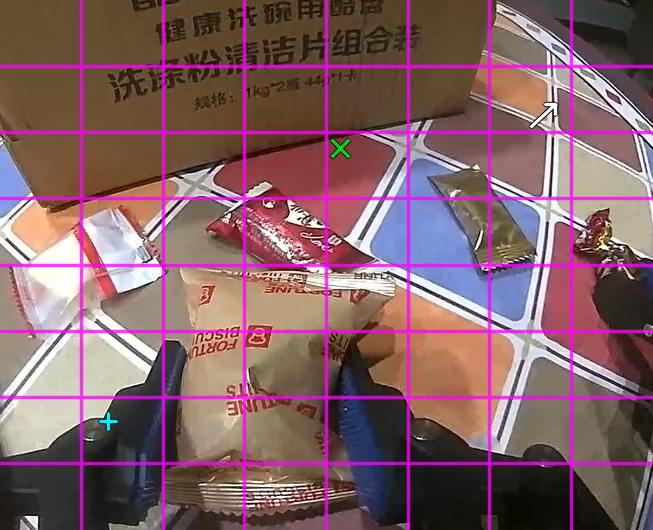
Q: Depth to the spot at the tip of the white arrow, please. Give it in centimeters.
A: 24.4 centimeters
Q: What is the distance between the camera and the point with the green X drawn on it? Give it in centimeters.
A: 19.8 centimeters
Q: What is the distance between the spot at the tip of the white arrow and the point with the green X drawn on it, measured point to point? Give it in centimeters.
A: 16.8 centimeters
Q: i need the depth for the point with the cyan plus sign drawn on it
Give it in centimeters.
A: 7.5 centimeters
